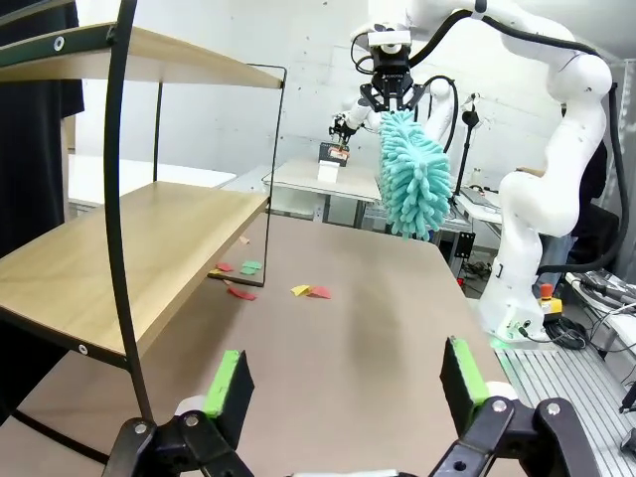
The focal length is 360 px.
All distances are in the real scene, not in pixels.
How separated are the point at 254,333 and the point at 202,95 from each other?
268.2 cm

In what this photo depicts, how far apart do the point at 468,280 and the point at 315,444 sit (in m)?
2.844

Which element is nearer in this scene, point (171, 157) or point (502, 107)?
point (171, 157)

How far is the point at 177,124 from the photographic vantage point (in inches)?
91.50

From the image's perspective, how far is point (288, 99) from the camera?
299.6 cm

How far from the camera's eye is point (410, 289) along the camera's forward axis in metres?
0.684

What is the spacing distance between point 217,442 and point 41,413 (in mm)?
350

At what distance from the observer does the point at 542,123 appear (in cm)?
294.0

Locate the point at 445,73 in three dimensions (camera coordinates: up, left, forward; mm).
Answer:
(1671, -1091, 2847)

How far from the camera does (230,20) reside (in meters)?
2.596

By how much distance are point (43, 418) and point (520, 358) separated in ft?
2.827

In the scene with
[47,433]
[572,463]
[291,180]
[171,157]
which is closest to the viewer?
[572,463]

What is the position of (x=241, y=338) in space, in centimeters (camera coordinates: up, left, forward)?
(-11.0, 11.3, 46.9)

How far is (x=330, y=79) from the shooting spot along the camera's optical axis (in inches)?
114.70

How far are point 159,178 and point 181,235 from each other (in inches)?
39.40

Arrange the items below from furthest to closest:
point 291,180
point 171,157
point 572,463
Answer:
1. point 171,157
2. point 291,180
3. point 572,463

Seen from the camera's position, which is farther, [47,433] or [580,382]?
[580,382]

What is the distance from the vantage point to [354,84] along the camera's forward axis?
2.924 metres

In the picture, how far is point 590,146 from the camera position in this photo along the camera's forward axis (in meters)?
0.624

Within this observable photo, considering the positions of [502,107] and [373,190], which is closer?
[373,190]

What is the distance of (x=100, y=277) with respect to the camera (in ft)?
0.829

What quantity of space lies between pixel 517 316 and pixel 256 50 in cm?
305.5

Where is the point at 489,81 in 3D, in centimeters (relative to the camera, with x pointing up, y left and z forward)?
(163.5, -153.1, 284.3)
